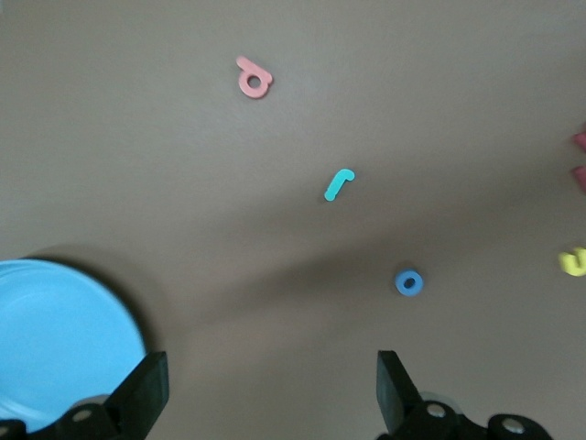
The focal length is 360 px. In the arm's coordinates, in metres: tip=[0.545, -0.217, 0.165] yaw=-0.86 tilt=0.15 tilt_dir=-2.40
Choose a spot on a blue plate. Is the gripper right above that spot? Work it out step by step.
Blue plate: at (71, 344)
Where the gripper would land: (283, 248)
Gap right in the picture ≈ -0.208 m
Gap up in the picture ≈ -0.089 m
Picture right, in the arm's axes = (cos(yaw), sin(yaw)) = (cos(-0.86), sin(-0.86)) = (0.652, -0.758)
Picture up, in the arm's axes = (-sin(yaw), cos(yaw)) = (0.758, 0.652)
Move = gap right × picture right + gap up × picture up = -0.208 × (0.652, -0.758) + (-0.089) × (0.758, 0.652) = (-0.203, 0.100) m
Goal = tip + move = (0.545, -0.217) + (-0.203, 0.100) = (0.342, -0.117) m
Length of the move = √((-0.203)² + 0.100²) = 0.226 m
Lined up (within 0.02 m)? 0.226 ≥ 0.02, so no
